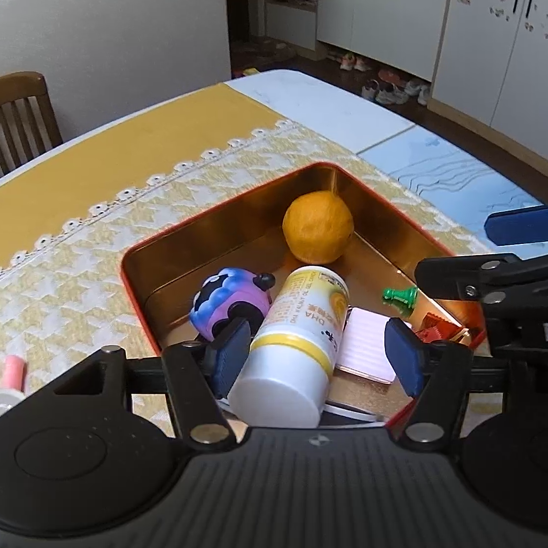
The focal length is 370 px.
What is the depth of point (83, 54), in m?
0.84
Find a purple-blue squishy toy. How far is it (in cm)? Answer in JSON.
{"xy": [236, 292], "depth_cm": 20.8}
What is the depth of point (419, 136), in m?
0.45
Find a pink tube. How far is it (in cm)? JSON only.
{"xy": [18, 365], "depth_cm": 20.2}
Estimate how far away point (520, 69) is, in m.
1.51
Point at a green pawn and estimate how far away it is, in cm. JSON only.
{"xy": [407, 297], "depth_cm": 27.1}
